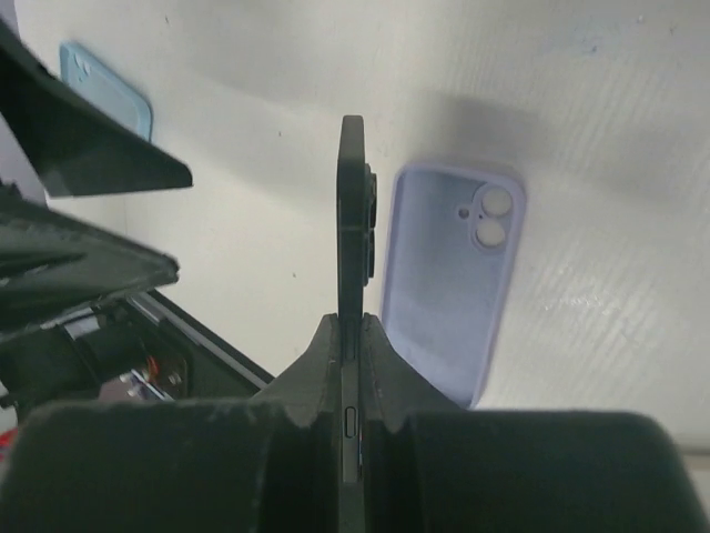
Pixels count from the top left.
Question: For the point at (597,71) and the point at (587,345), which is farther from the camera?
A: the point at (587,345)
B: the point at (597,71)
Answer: A

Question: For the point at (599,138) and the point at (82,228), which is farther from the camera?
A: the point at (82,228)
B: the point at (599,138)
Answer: B

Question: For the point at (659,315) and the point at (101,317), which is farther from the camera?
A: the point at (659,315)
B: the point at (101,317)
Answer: B

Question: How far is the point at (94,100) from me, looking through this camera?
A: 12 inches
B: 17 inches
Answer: B

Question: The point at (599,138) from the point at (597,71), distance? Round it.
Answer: 1 inch

